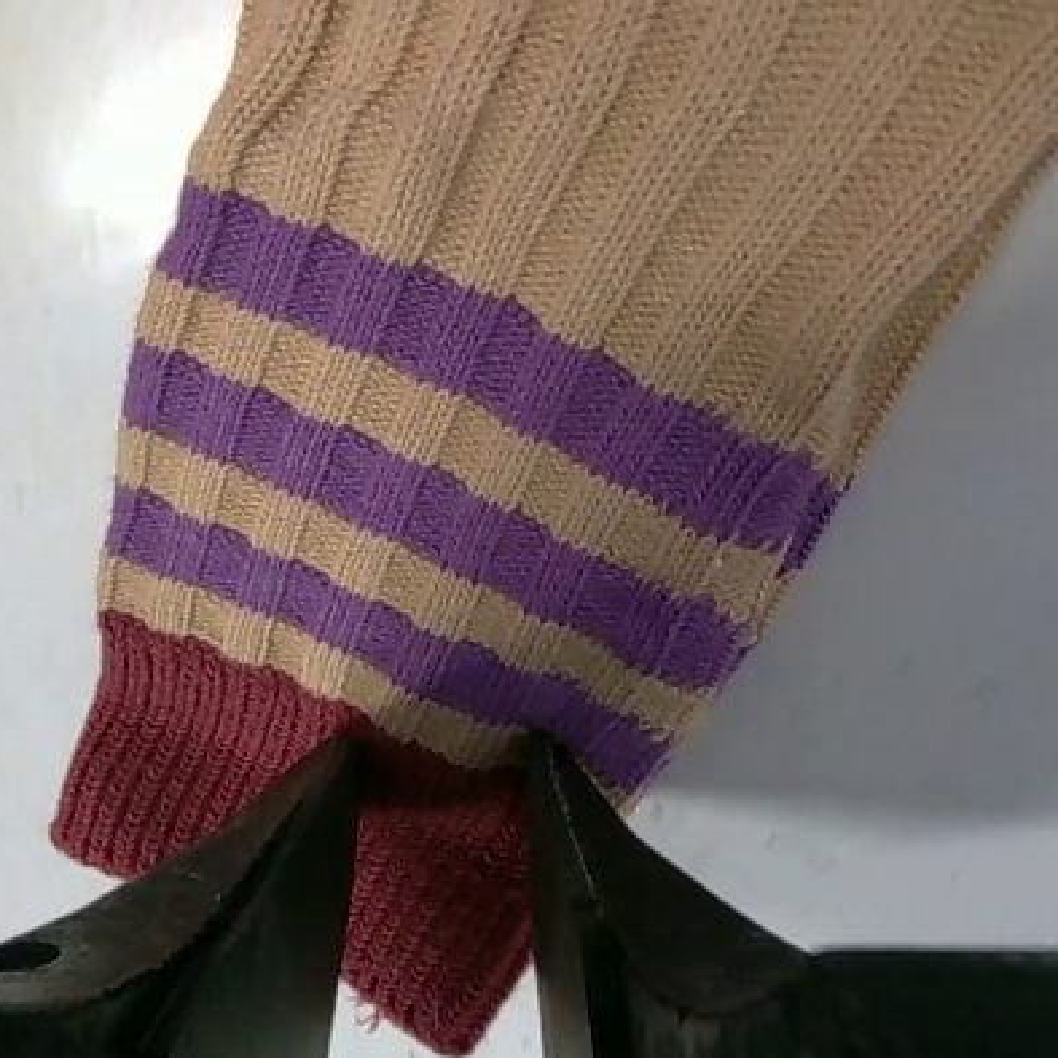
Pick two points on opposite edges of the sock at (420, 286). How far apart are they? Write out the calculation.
Physical span ~ 8.1 cm
Edge pixels: (201, 136), (809, 551)
Span in the image = sqrt((809 - 201)**2 + (551 - 136)**2) = 736 px
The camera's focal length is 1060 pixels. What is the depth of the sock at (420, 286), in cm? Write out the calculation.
Distance from the camera = focal length * physical span / span in the image = 1060 * 8.1 / 736 = 11.7 cm
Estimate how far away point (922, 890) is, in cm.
14.9
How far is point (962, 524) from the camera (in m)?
0.122
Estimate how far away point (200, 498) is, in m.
0.133
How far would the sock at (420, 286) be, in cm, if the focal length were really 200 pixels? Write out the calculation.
Distance from the camera = focal length * physical span / span in the image = 200 * 8.1 / 736 = 2.2 cm
